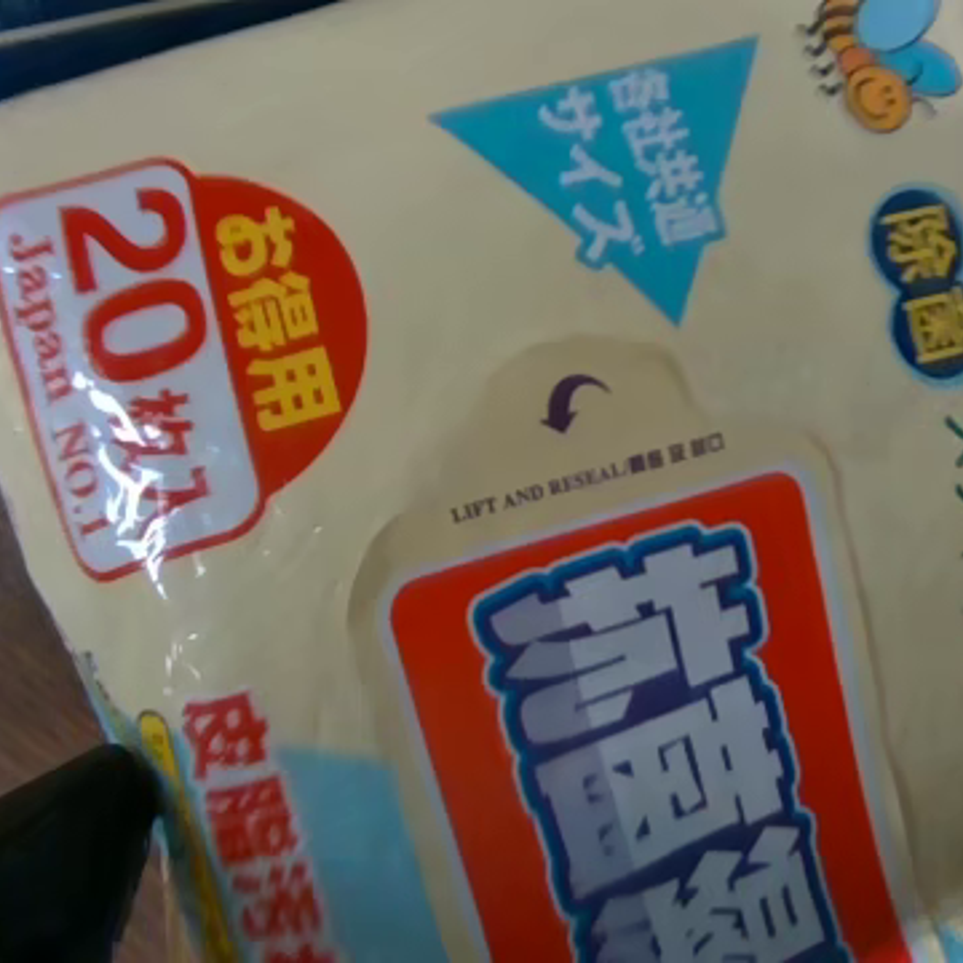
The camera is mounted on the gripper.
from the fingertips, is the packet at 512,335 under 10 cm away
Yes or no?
yes
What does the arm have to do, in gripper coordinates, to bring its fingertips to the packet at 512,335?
0.5 cm to the left; 4.8 cm up; 1.2 cm forward
